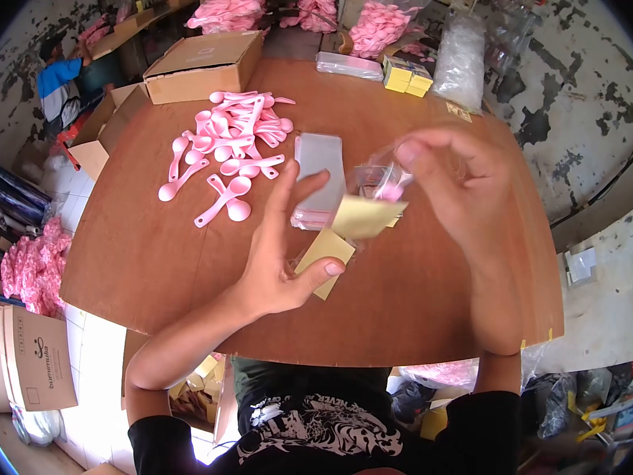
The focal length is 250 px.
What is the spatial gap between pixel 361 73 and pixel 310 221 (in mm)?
520

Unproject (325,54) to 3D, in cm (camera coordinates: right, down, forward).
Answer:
(2.8, -57.2, 61.1)

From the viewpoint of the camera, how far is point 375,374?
1.636 feet

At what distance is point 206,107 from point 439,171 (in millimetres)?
551

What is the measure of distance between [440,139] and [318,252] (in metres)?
0.245

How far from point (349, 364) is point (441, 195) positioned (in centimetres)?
26.5

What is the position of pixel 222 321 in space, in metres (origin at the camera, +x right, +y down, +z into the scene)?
(-0.098, 0.086, 0.231)

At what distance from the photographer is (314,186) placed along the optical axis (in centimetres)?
22.5

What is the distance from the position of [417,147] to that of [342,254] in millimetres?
235

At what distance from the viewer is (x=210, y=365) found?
30.72 inches

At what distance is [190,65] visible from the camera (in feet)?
1.335

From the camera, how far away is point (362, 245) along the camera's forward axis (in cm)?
38.3

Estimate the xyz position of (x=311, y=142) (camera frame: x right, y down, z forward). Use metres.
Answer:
(-0.009, -0.174, 0.427)

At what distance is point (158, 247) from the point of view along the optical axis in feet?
1.116

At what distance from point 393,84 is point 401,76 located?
0.039 meters

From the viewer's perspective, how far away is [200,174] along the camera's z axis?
1.311 ft

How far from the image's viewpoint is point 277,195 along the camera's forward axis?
0.190m

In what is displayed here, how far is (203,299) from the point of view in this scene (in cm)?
31.9
